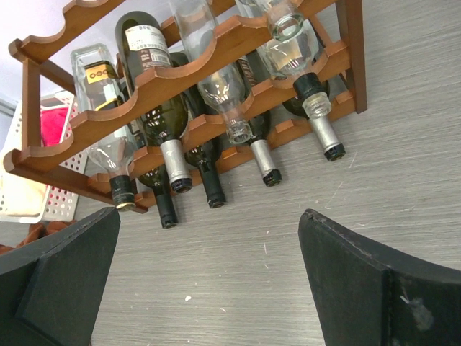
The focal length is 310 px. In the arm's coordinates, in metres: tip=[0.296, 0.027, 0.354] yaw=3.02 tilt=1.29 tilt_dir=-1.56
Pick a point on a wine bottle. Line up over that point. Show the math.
Wine bottle: pixel (140, 40)
Where the gripper would land: (316, 272)
Error right in the picture ≈ -0.172 m
Error up in the picture ≈ 0.313 m
Picture right, in the arm's axes = (cos(yaw), sin(yaw)) = (cos(3.02), sin(3.02)) = (-0.993, 0.121)
Picture up, in the arm's axes = (-sin(yaw), cos(yaw)) = (-0.121, -0.993)
Move = error right * picture right + error up * picture up = -0.172 * (-0.993, 0.121) + 0.313 * (-0.121, -0.993) = (0.133, -0.332) m
Target = tip + move = (0.296, 0.027) + (0.133, -0.332) = (0.429, -0.305) m
Distance to move = sqrt(0.133^2 + (-0.332)^2) = 0.358 m
Lined up already (within 0.02 m)? 0.358 >= 0.02, so no
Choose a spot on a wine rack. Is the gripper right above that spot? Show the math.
Wine rack: pixel (32, 162)
Where the gripper would land: (316, 272)
Error right in the picture ≈ -0.285 m
Error up in the picture ≈ 0.123 m
Picture right, in the arm's axes = (cos(yaw), sin(yaw)) = (cos(3.02), sin(3.02)) = (-0.993, 0.121)
Picture up, in the arm's axes = (-sin(yaw), cos(yaw)) = (-0.121, -0.993)
Move = error right * picture right + error up * picture up = -0.285 * (-0.993, 0.121) + 0.123 * (-0.121, -0.993) = (0.268, -0.157) m
Target = tip + move = (0.296, 0.027) + (0.268, -0.157) = (0.564, -0.130) m
Distance to move = sqrt(0.268^2 + (-0.157)^2) = 0.311 m
Lined up (within 0.02 m)? 0.311 >= 0.02, so no
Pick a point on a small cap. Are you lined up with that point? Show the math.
Small cap: pixel (272, 179)
Where the gripper would land: (316, 272)
Error right in the picture ≈ -0.039 m
Error up in the picture ≈ 0.131 m
Picture right, in the arm's axes = (cos(yaw), sin(yaw)) = (cos(3.02), sin(3.02)) = (-0.993, 0.121)
Picture up, in the arm's axes = (-sin(yaw), cos(yaw)) = (-0.121, -0.993)
Move = error right * picture right + error up * picture up = -0.039 * (-0.993, 0.121) + 0.131 * (-0.121, -0.993) = (0.023, -0.135) m
Target = tip + move = (0.296, 0.027) + (0.023, -0.135) = (0.319, -0.108) m
Distance to move = sqrt(0.023^2 + (-0.135)^2) = 0.137 m
Lined up (within 0.02 m)? 0.137 >= 0.02, so no
